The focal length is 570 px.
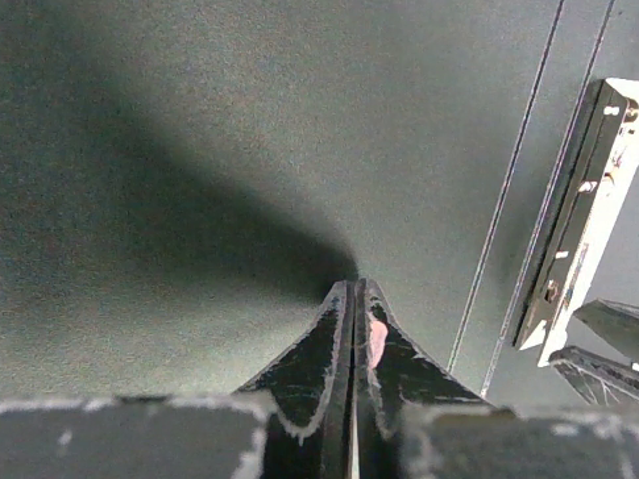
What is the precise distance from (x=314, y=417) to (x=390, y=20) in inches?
3.39

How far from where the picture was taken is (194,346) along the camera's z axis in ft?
0.443

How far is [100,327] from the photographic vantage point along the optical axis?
0.121 m

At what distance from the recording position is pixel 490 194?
6.28 inches

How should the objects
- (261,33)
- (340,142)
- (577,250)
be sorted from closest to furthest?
(261,33) < (340,142) < (577,250)

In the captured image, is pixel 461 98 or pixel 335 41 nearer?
pixel 335 41

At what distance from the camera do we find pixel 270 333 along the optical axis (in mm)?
144

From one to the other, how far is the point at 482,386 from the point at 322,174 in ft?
0.389

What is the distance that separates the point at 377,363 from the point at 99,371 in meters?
0.067

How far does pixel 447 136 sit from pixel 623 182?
8.3 cm

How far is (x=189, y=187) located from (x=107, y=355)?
4.1 centimetres

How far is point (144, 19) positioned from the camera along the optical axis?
0.097 metres

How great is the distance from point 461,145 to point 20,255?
0.337 ft

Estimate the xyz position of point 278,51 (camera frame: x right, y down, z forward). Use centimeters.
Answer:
(-0.8, -3.7, 11.1)

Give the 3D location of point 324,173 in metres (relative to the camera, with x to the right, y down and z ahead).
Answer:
(0.001, -0.015, 0.129)

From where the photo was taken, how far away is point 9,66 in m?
0.091

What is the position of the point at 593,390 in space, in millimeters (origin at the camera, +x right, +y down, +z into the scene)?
(86, 47, 173)

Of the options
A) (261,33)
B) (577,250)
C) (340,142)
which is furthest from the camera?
(577,250)

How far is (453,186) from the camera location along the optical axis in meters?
0.151

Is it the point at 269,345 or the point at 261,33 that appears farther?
the point at 269,345

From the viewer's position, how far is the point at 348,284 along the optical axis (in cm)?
14.2

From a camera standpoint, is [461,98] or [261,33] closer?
[261,33]

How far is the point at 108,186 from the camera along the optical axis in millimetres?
108
